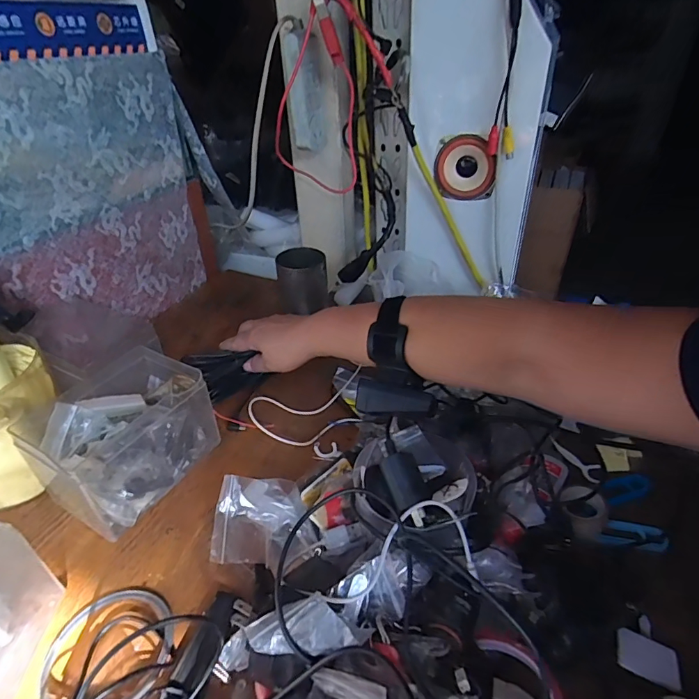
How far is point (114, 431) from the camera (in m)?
0.381
